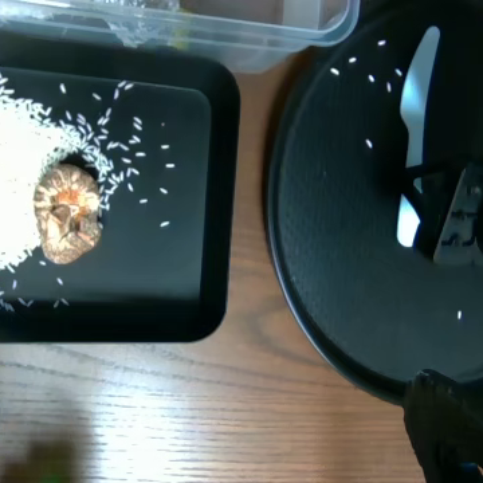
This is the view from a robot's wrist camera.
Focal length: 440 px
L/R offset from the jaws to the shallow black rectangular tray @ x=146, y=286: left by 4.1cm
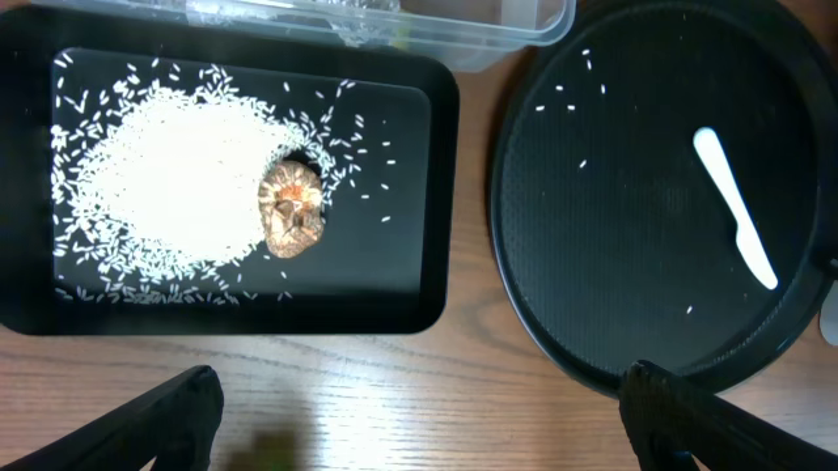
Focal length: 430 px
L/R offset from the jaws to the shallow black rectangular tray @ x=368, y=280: left by 4.1cm
